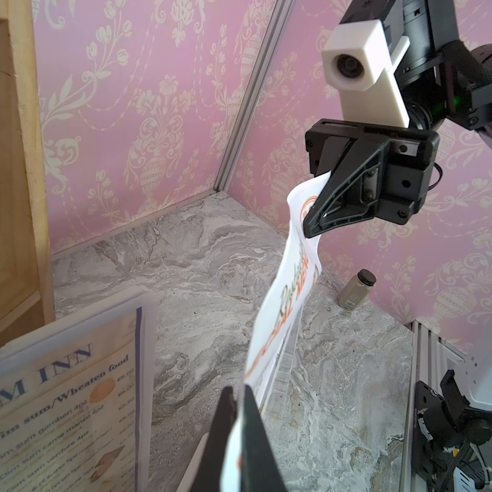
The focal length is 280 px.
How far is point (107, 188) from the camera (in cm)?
58.6
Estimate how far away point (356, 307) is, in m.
0.729
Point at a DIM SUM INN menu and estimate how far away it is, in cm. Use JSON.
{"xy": [39, 421], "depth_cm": 16.9}
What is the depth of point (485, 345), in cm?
41.5
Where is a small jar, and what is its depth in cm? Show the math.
Pixel: (359, 285)
Endpoints: (340, 306), (372, 273)
Size in the image = √((372 − 340)² + (306 − 273)²) = 46 px
Physical size ≈ 11.6 cm
Depth = focal length × physical size ÷ size in the image = 280 × 11.6 ÷ 46 = 70.6 cm
